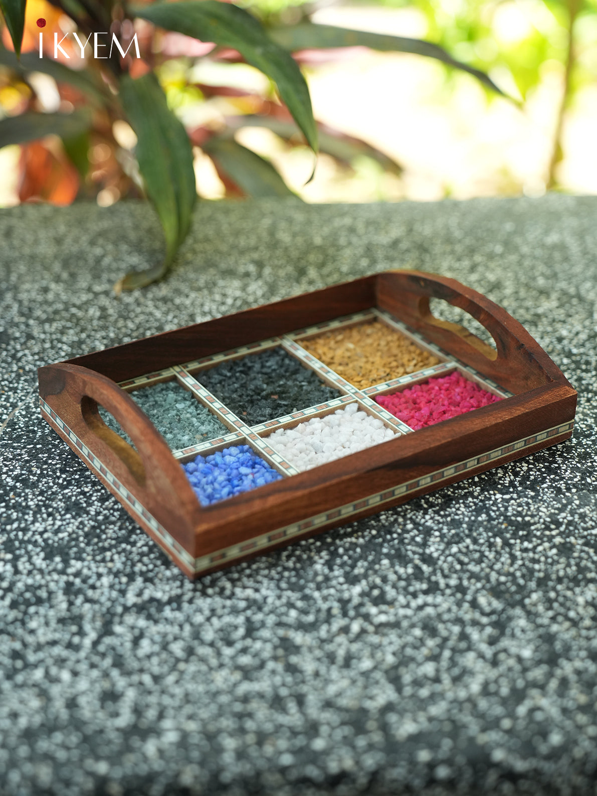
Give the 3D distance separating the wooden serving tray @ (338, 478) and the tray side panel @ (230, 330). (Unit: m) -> 0.204
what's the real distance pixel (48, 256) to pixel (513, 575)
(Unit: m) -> 0.576
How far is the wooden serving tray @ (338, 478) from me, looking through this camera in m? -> 0.732
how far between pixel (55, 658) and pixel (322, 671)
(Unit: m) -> 0.141
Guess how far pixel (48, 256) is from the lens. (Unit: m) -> 1.129
